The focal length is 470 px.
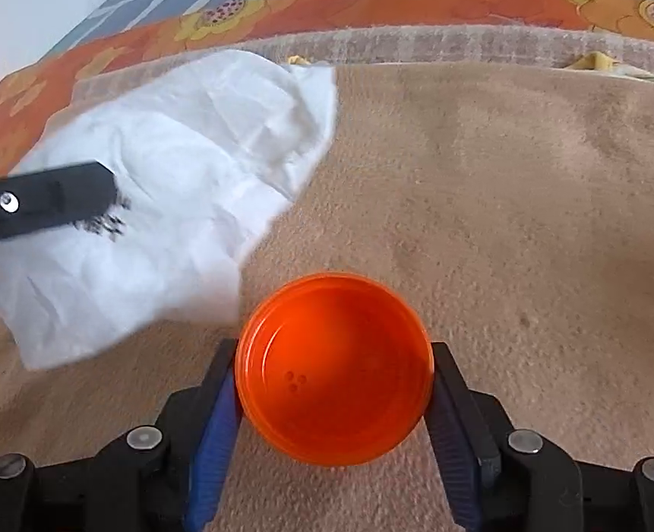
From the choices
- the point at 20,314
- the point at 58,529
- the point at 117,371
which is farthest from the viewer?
the point at 117,371

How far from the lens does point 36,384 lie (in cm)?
18.4

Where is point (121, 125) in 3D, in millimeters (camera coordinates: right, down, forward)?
(-71, -47, 144)

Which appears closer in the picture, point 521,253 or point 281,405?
point 281,405

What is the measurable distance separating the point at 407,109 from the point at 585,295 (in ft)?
0.393

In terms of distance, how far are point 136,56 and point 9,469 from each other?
1.484ft

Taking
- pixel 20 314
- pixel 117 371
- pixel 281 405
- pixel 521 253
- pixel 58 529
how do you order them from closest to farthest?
pixel 58 529, pixel 281 405, pixel 20 314, pixel 521 253, pixel 117 371

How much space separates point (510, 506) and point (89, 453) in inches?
6.14

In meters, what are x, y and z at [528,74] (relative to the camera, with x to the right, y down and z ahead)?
(0.098, -0.092, 0.199)

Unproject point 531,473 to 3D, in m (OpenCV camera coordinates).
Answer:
(0.034, 0.036, 0.068)

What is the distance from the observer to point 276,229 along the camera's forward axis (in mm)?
191

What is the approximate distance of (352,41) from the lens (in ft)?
0.846

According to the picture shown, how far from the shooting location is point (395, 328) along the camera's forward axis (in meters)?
0.112

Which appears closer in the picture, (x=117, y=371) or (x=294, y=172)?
(x=294, y=172)

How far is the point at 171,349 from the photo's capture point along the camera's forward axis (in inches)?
6.84

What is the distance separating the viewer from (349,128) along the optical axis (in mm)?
214

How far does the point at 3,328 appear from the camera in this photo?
215mm

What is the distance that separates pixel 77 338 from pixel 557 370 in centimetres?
15.2

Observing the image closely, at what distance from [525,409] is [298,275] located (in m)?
0.094

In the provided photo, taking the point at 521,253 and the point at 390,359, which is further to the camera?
the point at 521,253

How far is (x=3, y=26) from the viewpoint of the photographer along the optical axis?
654 millimetres

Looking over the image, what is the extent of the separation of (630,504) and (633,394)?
65 millimetres

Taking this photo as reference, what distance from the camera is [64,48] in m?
0.690
